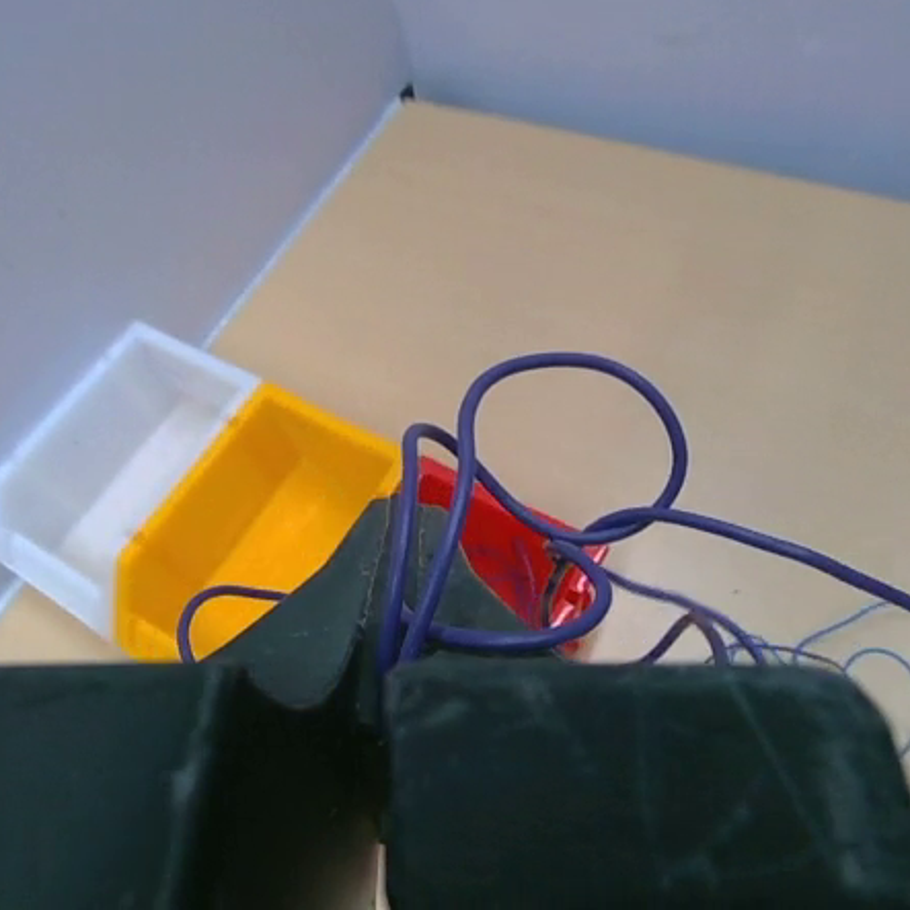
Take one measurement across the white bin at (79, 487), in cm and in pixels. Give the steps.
Real size ~ 18.4 cm
Opposite edges: (35, 585), (176, 339)
Apparent size = sqrt((176 - 35)**2 + (585 - 339)**2) = 284 px
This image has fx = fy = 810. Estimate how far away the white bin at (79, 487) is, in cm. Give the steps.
Distance from the camera = focal length * real size / apparent size = 810 * 18.4 / 284 = 52.5 cm
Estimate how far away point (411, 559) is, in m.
0.11
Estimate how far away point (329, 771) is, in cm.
5.1
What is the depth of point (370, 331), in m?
0.63
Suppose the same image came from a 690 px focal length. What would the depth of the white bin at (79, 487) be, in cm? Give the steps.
Distance from the camera = focal length * real size / apparent size = 690 * 18.4 / 284 = 44.7 cm
